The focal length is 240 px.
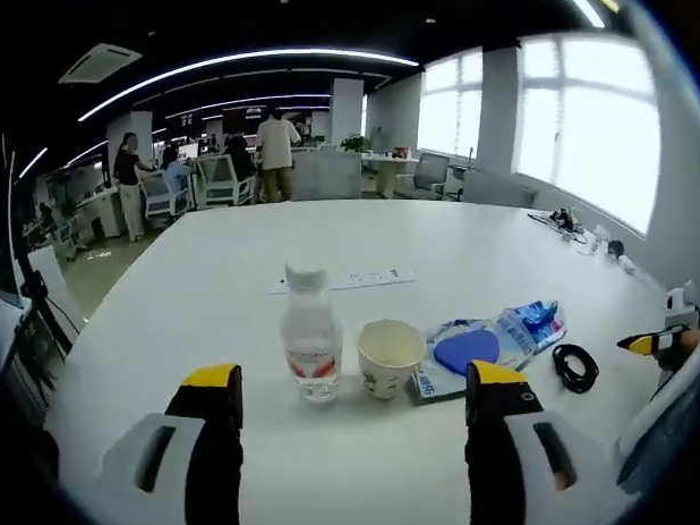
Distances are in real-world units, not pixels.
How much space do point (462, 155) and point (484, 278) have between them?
127.23 inches

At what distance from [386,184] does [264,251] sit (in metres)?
3.459

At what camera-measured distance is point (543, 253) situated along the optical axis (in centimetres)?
62.9

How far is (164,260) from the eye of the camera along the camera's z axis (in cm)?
50.3

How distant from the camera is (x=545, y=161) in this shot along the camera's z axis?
1.658 meters

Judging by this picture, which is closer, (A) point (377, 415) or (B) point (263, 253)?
(A) point (377, 415)

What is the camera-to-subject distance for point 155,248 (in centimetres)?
55.8

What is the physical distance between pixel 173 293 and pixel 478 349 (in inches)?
22.04

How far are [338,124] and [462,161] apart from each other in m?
3.378

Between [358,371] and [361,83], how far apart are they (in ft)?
20.702

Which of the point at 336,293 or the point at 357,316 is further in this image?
the point at 336,293

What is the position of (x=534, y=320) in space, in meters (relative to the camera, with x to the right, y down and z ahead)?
(0.319, 0.101, 0.317)

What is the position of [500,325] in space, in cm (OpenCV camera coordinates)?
(24.7, 10.5, 32.9)

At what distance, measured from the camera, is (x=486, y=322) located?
0.344m

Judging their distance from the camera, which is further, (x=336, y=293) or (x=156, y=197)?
(x=156, y=197)

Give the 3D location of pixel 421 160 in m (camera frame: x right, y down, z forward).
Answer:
(0.934, -1.330, 2.825)

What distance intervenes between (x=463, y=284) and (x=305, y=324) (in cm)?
39.3

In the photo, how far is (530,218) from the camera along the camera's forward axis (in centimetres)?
100.9

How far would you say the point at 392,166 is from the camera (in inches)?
133.30

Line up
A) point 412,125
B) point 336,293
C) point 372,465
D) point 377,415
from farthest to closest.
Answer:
point 412,125 → point 336,293 → point 377,415 → point 372,465

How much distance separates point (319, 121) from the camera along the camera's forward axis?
5.205 m

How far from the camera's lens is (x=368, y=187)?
4.441 meters

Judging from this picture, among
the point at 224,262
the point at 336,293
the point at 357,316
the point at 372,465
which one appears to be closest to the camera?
the point at 372,465
